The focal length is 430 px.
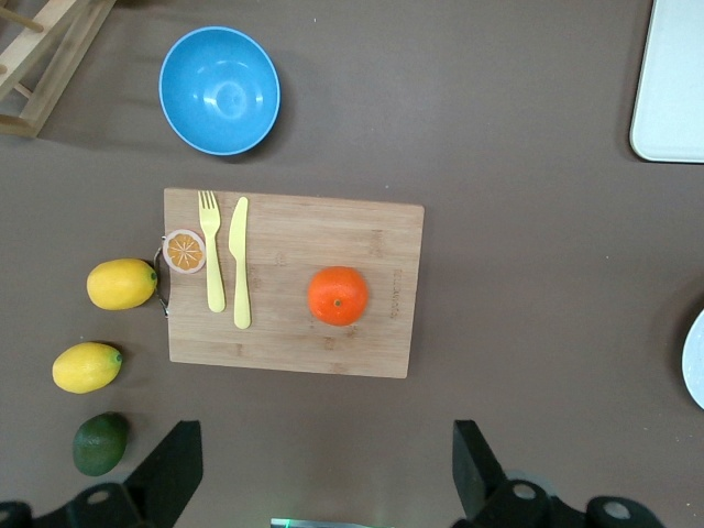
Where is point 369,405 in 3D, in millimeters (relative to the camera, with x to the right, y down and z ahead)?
(19, 197, 614)

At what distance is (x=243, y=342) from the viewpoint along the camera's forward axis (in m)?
0.584

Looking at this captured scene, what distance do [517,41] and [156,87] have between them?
440 millimetres

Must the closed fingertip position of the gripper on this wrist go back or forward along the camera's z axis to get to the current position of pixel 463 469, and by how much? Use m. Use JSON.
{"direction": "back", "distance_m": 0.031}

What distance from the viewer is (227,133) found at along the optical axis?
515mm

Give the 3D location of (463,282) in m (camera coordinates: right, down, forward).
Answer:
(0.145, 0.018, 0.572)

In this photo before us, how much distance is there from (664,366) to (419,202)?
1.385ft

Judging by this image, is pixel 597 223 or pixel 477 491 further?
pixel 597 223

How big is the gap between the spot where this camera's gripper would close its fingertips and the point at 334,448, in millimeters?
510

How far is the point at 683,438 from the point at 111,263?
2.741 feet

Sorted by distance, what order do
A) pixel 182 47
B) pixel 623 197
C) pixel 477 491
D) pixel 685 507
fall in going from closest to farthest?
pixel 477 491 → pixel 182 47 → pixel 623 197 → pixel 685 507

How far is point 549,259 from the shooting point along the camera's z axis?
56.4cm

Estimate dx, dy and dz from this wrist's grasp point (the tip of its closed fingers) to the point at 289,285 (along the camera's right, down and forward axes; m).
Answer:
(-0.077, -0.040, 0.402)

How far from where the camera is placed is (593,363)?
597 mm

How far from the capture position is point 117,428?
59.8 cm

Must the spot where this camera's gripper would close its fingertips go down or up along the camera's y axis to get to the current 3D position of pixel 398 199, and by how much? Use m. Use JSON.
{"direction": "up", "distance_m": 0.151}

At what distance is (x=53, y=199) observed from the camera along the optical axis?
551mm

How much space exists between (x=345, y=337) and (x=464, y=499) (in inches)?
17.78

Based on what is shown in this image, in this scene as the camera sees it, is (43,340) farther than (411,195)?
Yes

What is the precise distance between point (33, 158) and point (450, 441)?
0.684 meters

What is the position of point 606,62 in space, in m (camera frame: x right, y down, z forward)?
(0.302, -0.249, 0.508)

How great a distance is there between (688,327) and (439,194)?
395 mm

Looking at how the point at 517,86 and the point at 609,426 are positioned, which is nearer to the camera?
the point at 517,86

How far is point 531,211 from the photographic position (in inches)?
21.66

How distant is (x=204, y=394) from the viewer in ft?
2.011

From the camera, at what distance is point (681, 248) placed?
55.9 centimetres

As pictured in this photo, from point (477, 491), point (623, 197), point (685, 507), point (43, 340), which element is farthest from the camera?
point (685, 507)
